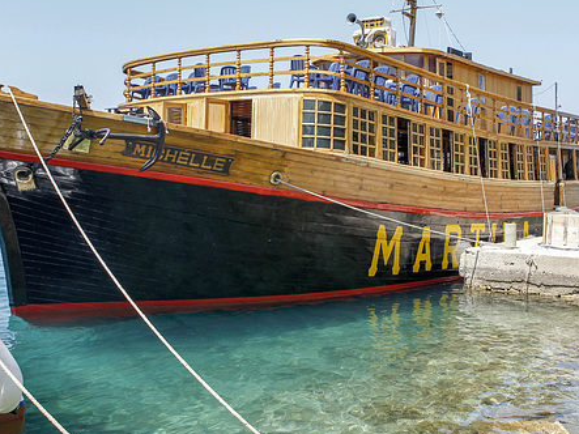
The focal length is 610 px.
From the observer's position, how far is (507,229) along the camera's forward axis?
46.5 ft

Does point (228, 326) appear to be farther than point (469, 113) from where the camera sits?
No

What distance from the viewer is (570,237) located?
14.4m

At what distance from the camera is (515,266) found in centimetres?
1326

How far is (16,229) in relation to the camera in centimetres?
884

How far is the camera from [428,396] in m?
7.26

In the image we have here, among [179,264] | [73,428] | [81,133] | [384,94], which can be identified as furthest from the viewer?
[384,94]

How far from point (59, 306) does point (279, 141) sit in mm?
4758

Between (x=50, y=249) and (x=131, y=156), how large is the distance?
6.09ft

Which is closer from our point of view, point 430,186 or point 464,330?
point 464,330

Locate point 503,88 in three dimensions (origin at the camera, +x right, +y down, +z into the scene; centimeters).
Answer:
(658, -395, 1842)

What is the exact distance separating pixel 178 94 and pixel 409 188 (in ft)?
16.9

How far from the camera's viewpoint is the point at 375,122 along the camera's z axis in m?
12.1

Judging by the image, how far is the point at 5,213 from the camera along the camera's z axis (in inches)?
344

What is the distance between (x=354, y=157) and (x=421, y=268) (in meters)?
3.67

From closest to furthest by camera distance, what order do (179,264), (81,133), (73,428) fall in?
(73,428)
(81,133)
(179,264)

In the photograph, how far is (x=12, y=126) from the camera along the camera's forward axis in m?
8.22

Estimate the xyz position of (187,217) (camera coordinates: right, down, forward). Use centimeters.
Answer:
(-162, 1, 964)

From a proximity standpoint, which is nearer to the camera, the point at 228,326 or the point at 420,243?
the point at 228,326

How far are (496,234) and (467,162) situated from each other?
2219 mm

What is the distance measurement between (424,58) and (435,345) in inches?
347

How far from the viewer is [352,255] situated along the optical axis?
11.7 meters

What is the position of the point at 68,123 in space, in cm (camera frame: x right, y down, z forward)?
(-311, -132, 849)
